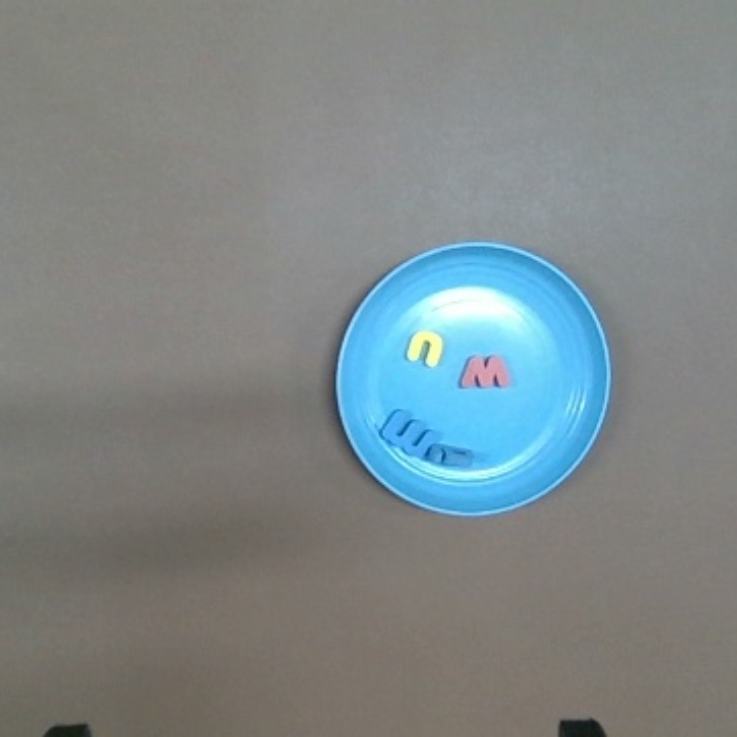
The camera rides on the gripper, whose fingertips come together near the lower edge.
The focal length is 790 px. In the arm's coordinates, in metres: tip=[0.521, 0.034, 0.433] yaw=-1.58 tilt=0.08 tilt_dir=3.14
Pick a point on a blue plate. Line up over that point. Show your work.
Blue plate: pixel (473, 371)
Spot straight below the gripper: (359, 414)
Error right in the image ≈ 0.085 m
Error up in the image ≈ 0.029 m
Image right, in the arm's axes = (cos(yaw), sin(yaw)) = (cos(-1.58), sin(-1.58)) = (-0.009, -1.000)
Image up, in the arm's axes = (-sin(yaw), cos(yaw)) = (1.000, -0.009)
Move = error right × image right + error up × image up = 0.085 × (-0.009, -1.000) + 0.029 × (1.000, -0.009) = (0.028, -0.085) m
New position = tip + move = (0.521, 0.034) + (0.028, -0.085) = (0.549, -0.051) m
Distance to move = √(0.028² + (-0.085)²) = 0.089 m
Already lined up (within 0.02 m)? 0.089 ≥ 0.02, so no
